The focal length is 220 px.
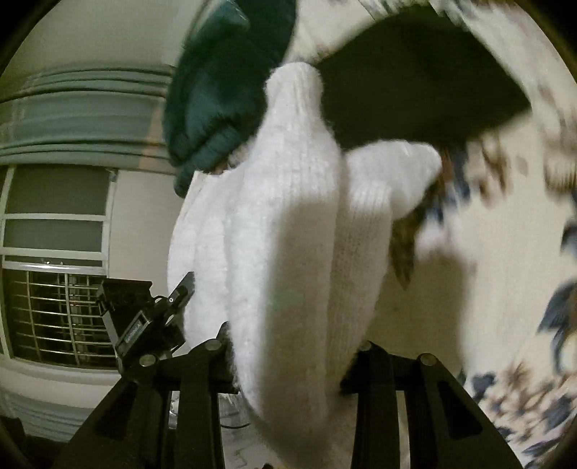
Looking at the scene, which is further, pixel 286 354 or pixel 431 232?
pixel 431 232

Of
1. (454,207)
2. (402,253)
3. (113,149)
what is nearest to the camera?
(454,207)

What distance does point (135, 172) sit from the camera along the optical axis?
1.26 m

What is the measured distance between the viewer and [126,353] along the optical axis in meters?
0.20

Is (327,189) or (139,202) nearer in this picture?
(327,189)

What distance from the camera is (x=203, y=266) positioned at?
0.554 ft

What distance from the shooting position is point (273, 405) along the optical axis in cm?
6.5

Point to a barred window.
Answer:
(58, 314)

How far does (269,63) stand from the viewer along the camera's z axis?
483 mm

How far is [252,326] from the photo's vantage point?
69 millimetres

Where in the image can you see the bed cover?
(486, 252)

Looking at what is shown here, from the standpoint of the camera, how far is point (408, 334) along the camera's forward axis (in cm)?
21.0

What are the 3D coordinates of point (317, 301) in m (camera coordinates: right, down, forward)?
(0.010, 0.019, 0.071)

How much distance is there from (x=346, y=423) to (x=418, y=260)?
0.19 m

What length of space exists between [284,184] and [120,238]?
1.63 meters

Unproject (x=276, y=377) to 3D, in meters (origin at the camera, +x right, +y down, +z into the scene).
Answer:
(-0.003, 0.045, 0.066)

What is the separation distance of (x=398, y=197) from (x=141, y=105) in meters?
1.79

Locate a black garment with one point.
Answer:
(414,83)

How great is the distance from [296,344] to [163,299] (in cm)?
21.7

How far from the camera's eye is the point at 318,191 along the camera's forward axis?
7.1cm
